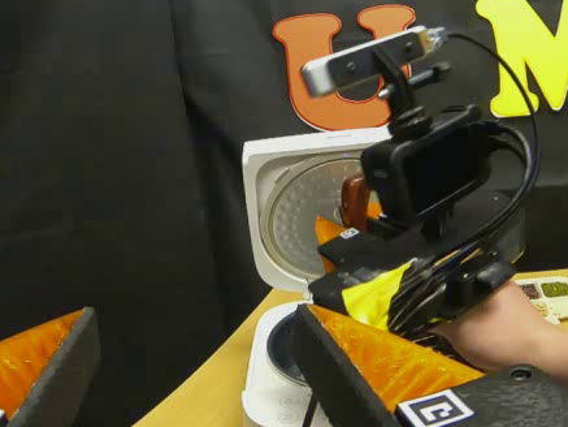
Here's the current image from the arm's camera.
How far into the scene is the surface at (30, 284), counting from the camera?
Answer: Roughly 26.9 inches
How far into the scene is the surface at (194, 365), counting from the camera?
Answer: Roughly 42.0 inches
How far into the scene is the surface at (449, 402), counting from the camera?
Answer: Roughly 3.3 inches
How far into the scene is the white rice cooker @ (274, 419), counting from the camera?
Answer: Roughly 12.9 inches
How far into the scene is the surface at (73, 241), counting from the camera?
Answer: Roughly 29.3 inches
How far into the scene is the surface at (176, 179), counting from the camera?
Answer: Roughly 36.4 inches
